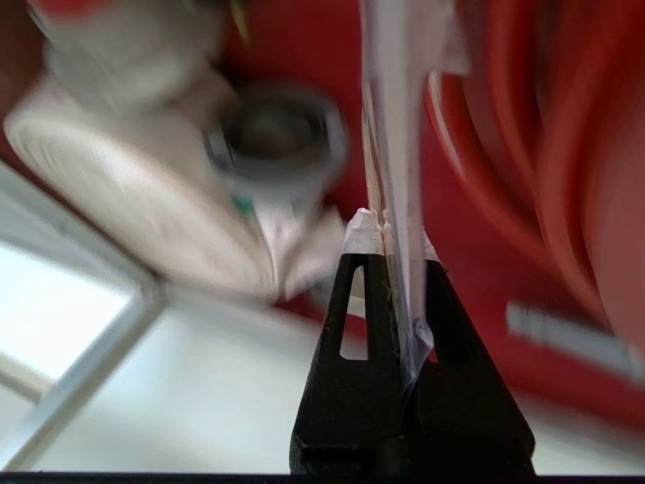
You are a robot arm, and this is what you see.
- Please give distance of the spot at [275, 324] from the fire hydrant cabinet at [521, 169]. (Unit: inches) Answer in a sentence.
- I get 12.3 inches.
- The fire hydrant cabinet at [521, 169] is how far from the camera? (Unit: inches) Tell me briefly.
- Around 9.2 inches.
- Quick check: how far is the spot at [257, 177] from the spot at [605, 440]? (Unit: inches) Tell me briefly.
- About 13.7 inches apart.
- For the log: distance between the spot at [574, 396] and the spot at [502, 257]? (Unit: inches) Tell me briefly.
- Straight line: 5.9 inches.
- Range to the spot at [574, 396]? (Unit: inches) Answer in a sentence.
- Its depth is about 16.1 inches.
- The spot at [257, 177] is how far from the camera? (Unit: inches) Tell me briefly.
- 12.3 inches.
